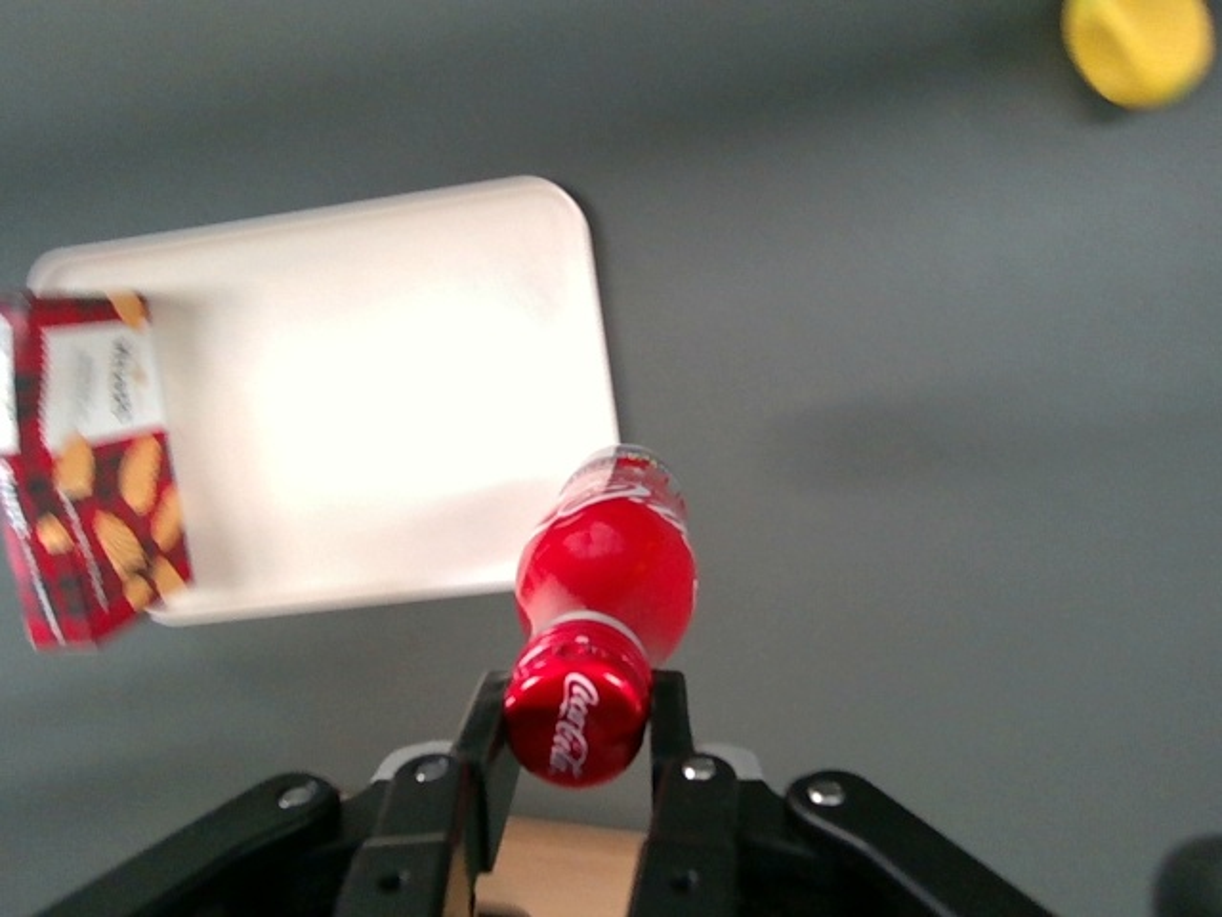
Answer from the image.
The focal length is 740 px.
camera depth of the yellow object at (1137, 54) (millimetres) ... 398
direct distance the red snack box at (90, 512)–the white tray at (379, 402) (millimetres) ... 185
